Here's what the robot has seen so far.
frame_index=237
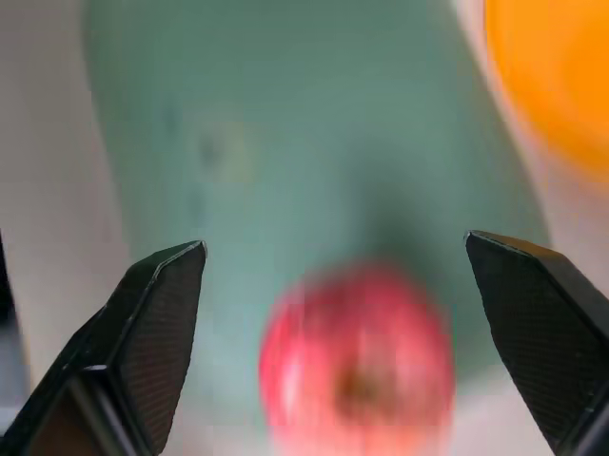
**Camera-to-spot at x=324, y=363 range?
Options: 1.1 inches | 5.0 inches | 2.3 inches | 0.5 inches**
5.0 inches

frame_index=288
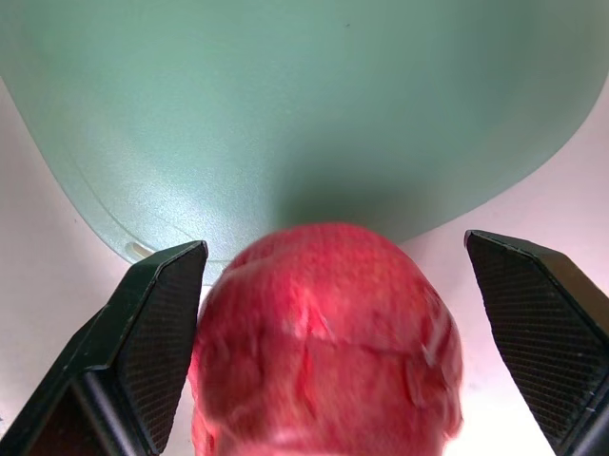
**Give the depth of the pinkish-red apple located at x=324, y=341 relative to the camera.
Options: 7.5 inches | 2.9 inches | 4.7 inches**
2.9 inches

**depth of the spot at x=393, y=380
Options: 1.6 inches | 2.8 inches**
2.8 inches

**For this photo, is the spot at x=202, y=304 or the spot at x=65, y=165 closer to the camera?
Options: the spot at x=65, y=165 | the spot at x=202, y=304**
the spot at x=202, y=304

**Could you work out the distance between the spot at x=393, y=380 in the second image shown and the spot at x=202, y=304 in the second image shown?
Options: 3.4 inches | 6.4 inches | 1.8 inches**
1.8 inches

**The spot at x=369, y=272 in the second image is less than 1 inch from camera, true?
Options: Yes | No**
No

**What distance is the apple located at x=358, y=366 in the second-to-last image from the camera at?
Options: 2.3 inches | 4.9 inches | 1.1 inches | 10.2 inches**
4.9 inches

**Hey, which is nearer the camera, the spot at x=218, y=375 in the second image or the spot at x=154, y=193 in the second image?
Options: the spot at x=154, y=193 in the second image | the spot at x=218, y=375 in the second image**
the spot at x=218, y=375 in the second image

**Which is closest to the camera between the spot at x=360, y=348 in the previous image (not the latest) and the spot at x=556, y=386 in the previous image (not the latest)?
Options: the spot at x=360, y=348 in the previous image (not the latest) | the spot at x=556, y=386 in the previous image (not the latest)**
the spot at x=556, y=386 in the previous image (not the latest)

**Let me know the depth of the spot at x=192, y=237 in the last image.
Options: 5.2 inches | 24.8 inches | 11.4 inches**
5.2 inches

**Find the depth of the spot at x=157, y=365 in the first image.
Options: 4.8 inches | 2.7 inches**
2.7 inches

